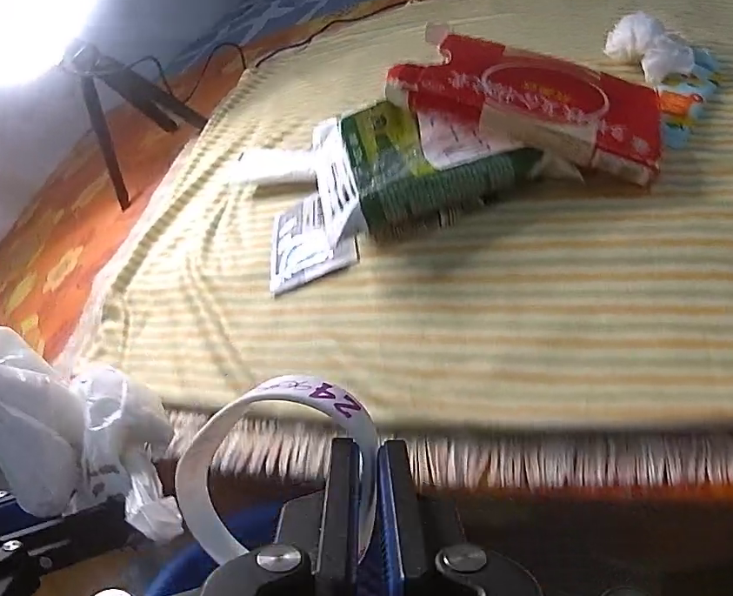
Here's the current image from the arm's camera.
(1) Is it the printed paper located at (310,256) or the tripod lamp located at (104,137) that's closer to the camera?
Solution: printed paper
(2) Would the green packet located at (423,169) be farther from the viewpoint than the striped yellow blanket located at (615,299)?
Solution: Yep
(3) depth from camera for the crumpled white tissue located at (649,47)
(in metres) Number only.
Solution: 0.293
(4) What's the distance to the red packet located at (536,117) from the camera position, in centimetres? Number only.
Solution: 25.4
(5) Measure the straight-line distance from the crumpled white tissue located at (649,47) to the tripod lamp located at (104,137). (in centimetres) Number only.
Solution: 52.5
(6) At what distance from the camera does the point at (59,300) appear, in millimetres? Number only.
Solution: 483
